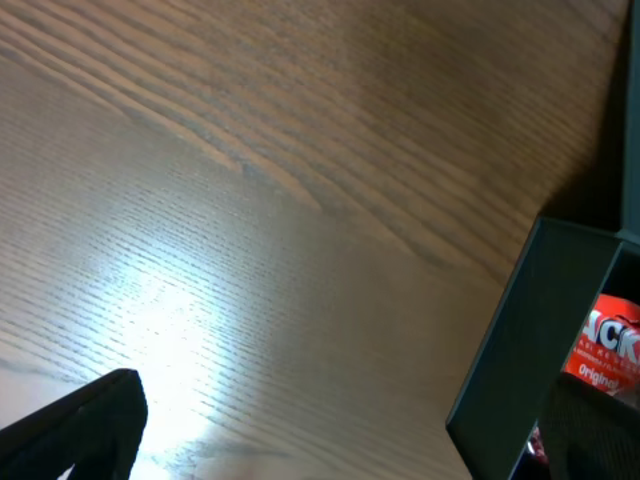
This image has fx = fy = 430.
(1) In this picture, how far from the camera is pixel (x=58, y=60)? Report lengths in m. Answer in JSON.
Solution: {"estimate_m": 0.269}
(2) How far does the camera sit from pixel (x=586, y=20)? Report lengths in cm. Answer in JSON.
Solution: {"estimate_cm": 28.5}
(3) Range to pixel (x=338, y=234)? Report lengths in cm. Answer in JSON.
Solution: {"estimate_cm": 30.3}
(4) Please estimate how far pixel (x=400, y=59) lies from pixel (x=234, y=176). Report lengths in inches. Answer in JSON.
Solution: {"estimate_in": 5.3}
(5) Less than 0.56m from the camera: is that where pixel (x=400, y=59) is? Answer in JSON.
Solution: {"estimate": true}
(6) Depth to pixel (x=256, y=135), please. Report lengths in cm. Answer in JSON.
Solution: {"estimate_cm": 28.5}
